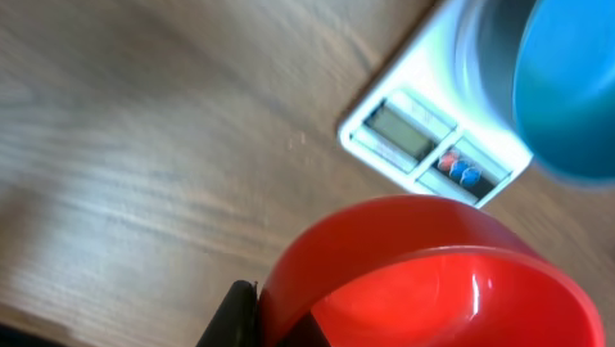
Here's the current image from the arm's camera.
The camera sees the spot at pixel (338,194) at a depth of 0.36 meters.
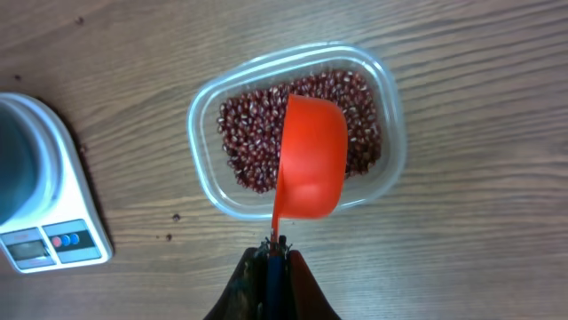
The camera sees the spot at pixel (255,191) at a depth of 0.26 meters.
